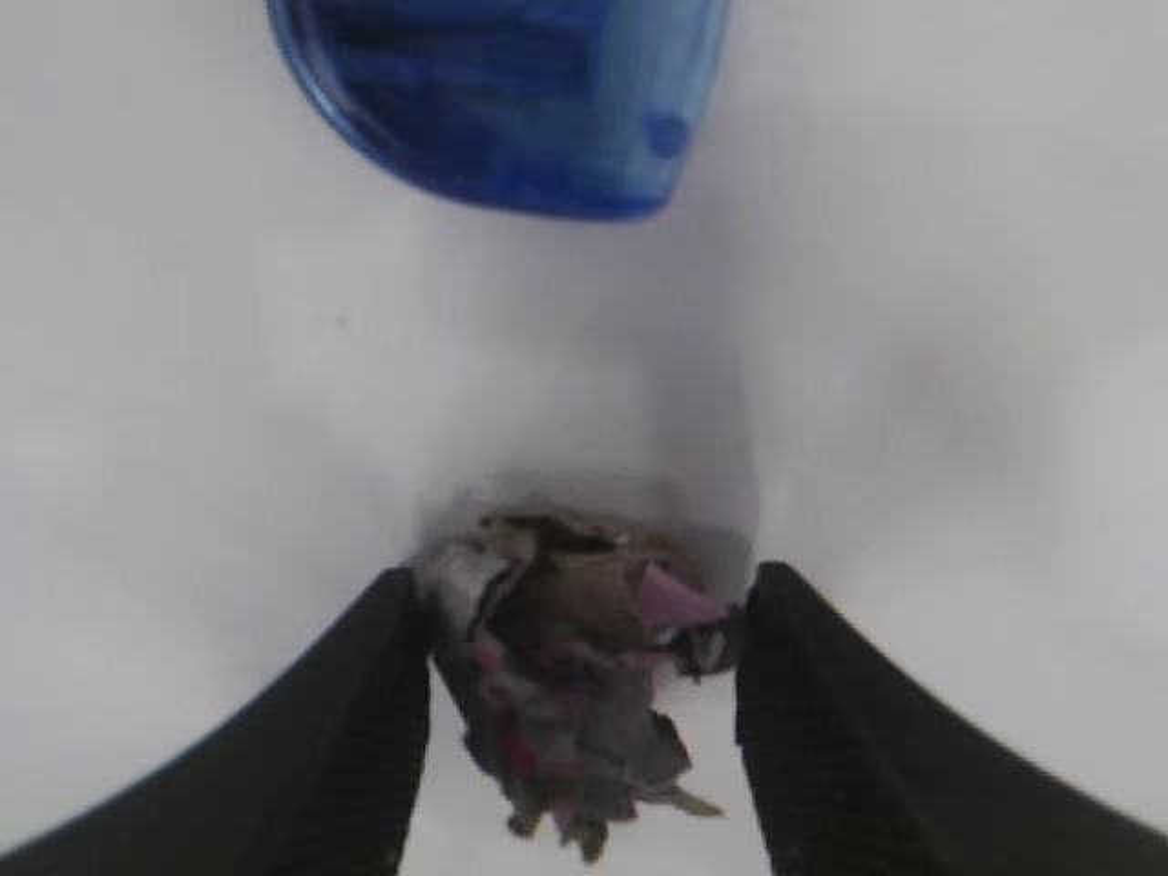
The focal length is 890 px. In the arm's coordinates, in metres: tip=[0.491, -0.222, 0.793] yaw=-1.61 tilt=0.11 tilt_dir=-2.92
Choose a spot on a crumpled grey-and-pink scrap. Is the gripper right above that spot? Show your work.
Crumpled grey-and-pink scrap: at (583, 705)
Where the gripper would land: (579, 590)
Offset right in the image ≈ -0.001 m
Offset up in the image ≈ 0.002 m
Image right, in the arm's axes = (cos(yaw), sin(yaw)) = (cos(-1.61), sin(-1.61)) = (-0.039, -0.999)
Image up, in the arm's axes = (-sin(yaw), cos(yaw)) = (0.999, -0.039)
Move = offset right × image right + offset up × image up = -0.001 × (-0.039, -0.999) + 0.002 × (0.999, -0.039) = (0.002, 0.001) m
Target = tip + move = (0.491, -0.222) + (0.002, 0.001) = (0.493, -0.221) m
Length of the move = √(0.002² + 0.001²) = 0.002 m
Lined up (within 0.02 m)? 0.002 < 0.02, so yes
